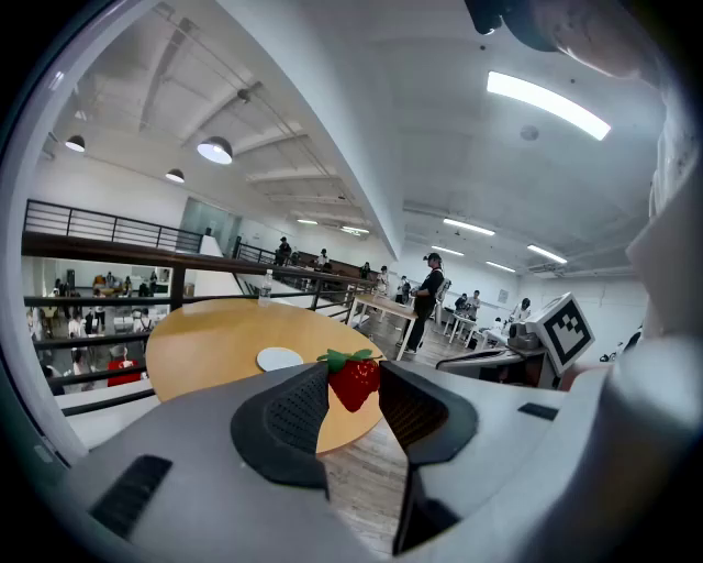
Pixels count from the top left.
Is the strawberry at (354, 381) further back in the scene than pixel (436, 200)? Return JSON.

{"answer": false}

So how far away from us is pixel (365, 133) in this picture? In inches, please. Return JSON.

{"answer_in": 61.3}

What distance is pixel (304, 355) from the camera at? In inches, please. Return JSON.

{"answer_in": 23.9}

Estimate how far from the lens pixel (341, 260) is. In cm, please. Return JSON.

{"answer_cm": 618.3}

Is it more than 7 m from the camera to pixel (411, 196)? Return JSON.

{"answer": false}

